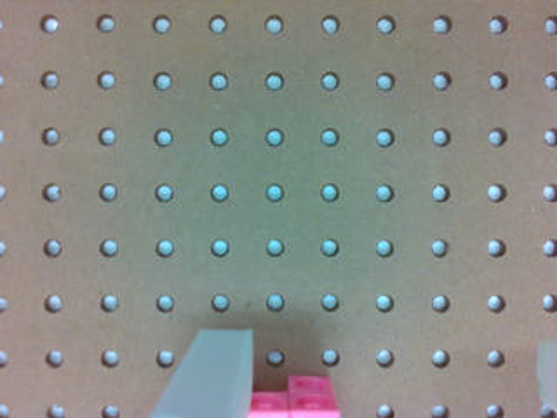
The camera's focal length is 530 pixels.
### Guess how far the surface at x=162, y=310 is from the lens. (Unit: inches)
It's about 9.7 inches away.

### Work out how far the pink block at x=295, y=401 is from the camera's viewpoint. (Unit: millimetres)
The pink block at x=295, y=401 sits about 216 millimetres away.

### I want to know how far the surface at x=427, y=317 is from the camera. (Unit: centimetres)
24.6 centimetres.

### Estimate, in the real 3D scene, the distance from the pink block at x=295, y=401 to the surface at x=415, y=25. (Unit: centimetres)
17.1 centimetres or so.

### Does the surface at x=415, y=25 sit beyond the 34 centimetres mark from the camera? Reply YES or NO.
NO

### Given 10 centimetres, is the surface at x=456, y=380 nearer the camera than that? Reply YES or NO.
NO

